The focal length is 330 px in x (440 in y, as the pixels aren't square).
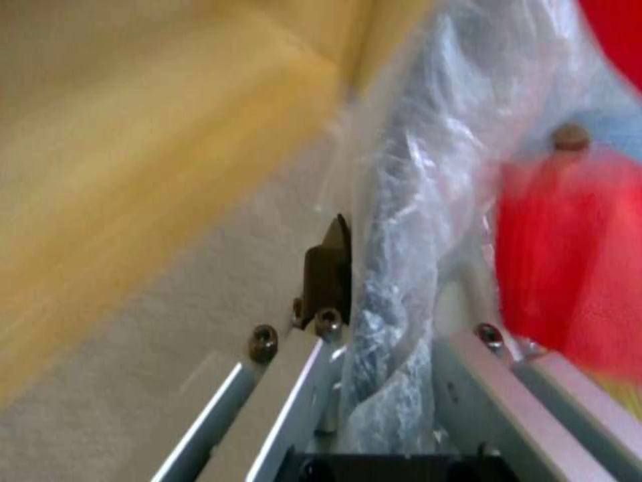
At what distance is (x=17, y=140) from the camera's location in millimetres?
350

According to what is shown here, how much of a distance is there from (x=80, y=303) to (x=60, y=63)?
0.794 ft

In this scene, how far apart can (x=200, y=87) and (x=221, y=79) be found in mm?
31

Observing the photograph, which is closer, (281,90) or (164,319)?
(164,319)

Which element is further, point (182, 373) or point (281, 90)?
point (281, 90)

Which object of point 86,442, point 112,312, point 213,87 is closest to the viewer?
point 86,442

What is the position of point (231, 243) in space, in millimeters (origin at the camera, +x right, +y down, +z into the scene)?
(-123, -1, 455)

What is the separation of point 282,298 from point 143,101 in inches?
10.14

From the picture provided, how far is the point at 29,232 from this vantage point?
0.31 meters

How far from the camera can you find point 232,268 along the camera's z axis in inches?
17.38

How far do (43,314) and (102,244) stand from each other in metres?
0.07

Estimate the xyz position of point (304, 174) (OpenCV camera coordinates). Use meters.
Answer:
(-0.024, -0.085, 0.532)

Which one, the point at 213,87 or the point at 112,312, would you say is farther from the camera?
the point at 213,87

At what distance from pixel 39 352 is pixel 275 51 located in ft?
1.34

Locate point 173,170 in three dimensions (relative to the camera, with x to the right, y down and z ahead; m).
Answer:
(-0.169, -0.064, 0.376)

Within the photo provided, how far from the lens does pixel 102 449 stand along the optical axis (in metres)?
0.33

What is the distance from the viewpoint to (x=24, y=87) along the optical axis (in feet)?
1.25

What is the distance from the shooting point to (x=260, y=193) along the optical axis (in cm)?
49.9

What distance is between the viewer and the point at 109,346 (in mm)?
370

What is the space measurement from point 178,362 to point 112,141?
0.21 metres

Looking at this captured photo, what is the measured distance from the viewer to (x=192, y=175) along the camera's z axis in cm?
38.0

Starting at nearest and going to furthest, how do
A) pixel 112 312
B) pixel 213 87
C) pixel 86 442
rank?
pixel 86 442 < pixel 112 312 < pixel 213 87

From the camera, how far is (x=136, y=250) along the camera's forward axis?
1.181ft
